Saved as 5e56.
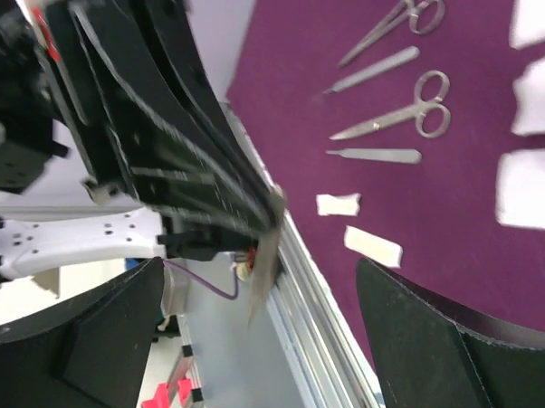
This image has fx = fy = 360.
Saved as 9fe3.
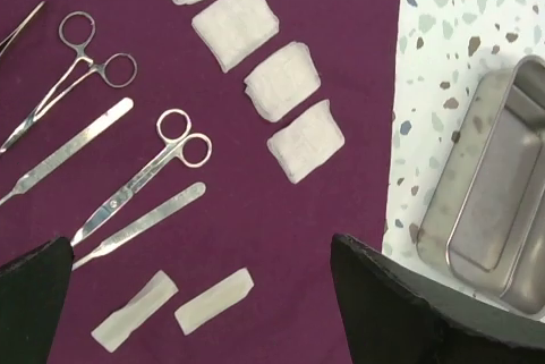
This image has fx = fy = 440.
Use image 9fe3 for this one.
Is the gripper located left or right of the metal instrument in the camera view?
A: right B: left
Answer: A
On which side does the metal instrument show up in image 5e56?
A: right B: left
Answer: A
